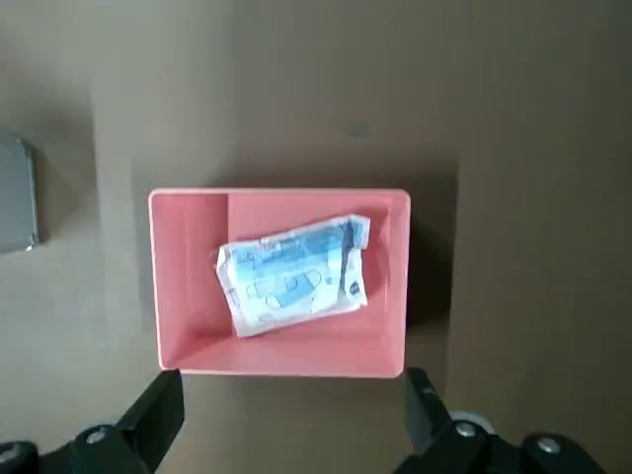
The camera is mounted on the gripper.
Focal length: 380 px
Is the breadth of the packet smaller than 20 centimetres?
Yes.
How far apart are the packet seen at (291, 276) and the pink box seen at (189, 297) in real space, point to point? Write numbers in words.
Sixteen centimetres.
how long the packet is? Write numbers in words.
Twenty-one centimetres.
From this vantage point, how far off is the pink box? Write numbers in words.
Fifty-eight centimetres.
